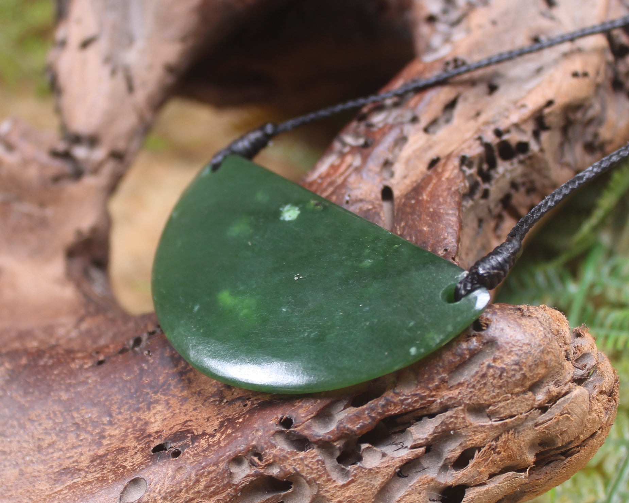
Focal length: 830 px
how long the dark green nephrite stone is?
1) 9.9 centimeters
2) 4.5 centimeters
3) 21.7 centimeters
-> 2)
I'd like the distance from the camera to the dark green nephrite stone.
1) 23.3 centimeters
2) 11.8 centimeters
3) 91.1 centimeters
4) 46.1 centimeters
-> 2)
